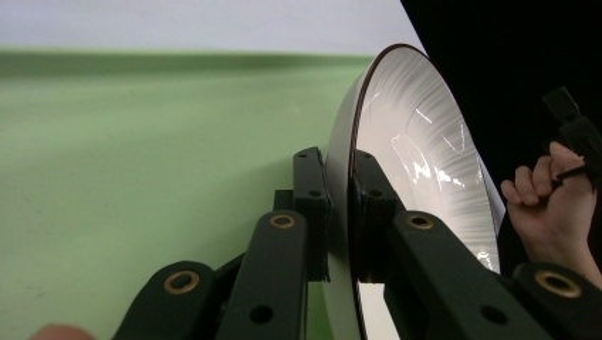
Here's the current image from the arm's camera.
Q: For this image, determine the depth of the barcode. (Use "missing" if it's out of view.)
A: missing
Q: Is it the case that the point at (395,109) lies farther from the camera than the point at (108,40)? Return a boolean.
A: True
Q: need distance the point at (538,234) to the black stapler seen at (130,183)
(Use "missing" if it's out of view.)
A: missing
